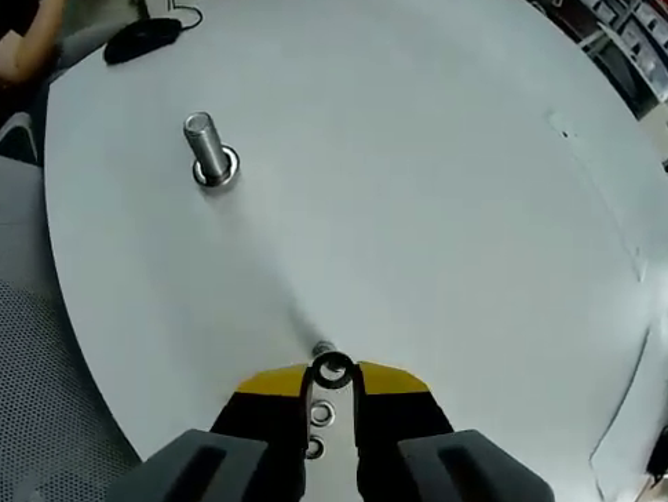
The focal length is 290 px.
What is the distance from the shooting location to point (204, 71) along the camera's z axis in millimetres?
237

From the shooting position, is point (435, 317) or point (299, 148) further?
point (299, 148)

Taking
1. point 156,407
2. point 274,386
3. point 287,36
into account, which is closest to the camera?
point 274,386

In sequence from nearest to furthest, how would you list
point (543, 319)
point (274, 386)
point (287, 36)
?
point (274, 386)
point (543, 319)
point (287, 36)

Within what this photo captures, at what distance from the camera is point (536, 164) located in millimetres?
265

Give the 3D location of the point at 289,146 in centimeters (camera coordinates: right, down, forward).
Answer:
(-3.5, -8.5, 22.3)

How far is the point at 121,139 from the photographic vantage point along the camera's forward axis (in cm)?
20.5

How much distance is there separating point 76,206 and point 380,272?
0.273 m

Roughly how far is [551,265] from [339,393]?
0.236 metres

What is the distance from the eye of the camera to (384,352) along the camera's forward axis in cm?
19.1

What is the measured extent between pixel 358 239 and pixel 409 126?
0.126m

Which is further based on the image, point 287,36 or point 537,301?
point 287,36

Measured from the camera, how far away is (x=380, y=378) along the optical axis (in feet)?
0.314

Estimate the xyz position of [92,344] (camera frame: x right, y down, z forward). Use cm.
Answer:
(-18.6, 7.6, 15.8)

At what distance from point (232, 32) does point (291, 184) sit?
0.770 feet

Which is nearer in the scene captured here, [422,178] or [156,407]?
[156,407]

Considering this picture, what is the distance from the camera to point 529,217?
241 millimetres

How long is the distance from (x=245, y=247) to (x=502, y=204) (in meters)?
0.229

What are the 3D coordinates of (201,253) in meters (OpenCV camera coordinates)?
(-0.094, 0.002, 0.191)

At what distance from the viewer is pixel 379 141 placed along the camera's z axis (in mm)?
236

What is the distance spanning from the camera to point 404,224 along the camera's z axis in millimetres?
218

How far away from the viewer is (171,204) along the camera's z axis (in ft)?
0.645

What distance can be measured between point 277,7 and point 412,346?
428 millimetres
